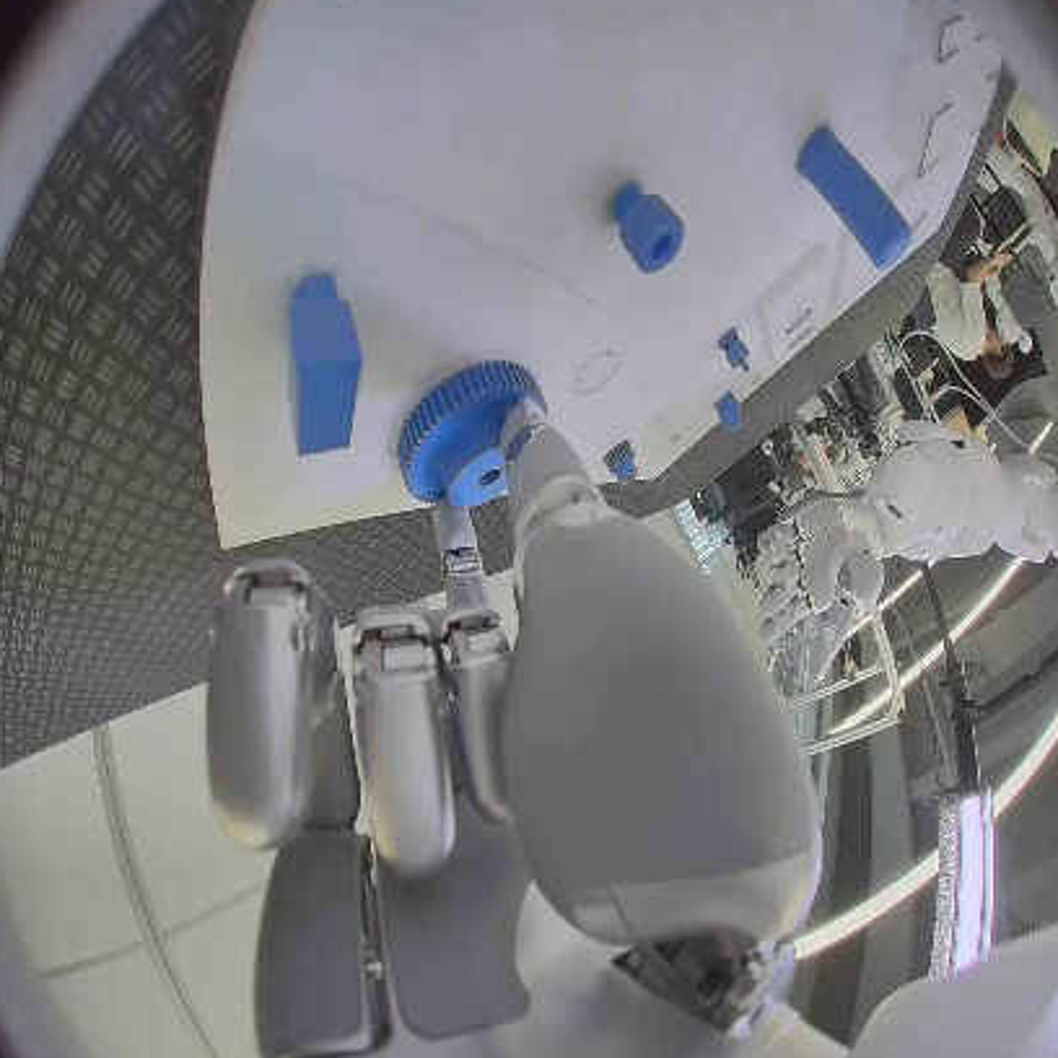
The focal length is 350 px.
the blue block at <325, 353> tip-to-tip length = 31 mm.
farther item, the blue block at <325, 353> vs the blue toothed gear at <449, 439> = The blue toothed gear.
